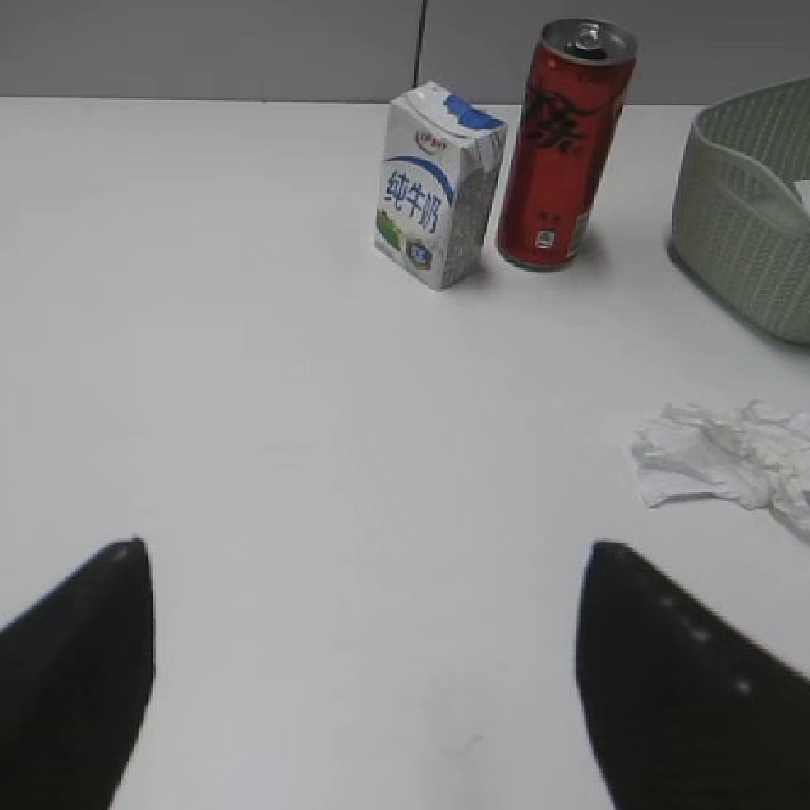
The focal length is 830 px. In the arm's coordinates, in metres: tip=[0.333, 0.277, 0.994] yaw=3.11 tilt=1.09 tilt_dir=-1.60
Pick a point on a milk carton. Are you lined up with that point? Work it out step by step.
Milk carton: pixel (437, 184)
Going straight down, the gripper lands: below the image
Error right in the image ≈ 0.045 m
Error up in the image ≈ 0.334 m
Image right, in the arm's axes = (cos(yaw), sin(yaw)) = (cos(3.11), sin(3.11)) = (-1.000, 0.032)
Image up, in the arm's axes = (-sin(yaw), cos(yaw)) = (-0.032, -1.000)
Move = error right · image right + error up · image up = 0.045 · (-1.000, 0.032) + 0.334 · (-0.032, -1.000) = (-0.056, -0.333) m
New position = tip + move = (0.333, 0.277) + (-0.056, -0.333) = (0.277, -0.056) m
Length of the move = √((-0.056)² + (-0.333)²) = 0.338 m
Lined up (within 0.02 m)? 0.338 ≥ 0.02, so no
